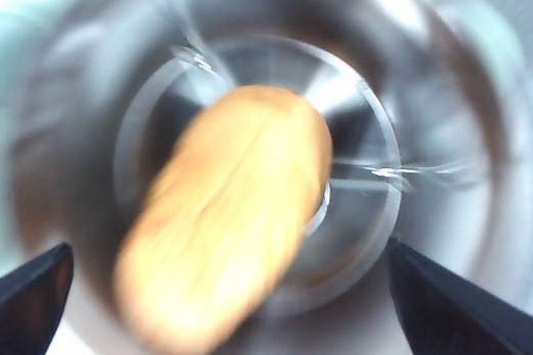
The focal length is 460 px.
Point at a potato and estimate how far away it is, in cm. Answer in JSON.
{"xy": [213, 240], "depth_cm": 14.1}
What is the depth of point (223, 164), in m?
0.146
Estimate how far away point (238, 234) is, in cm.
14.0
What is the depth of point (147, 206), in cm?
15.7
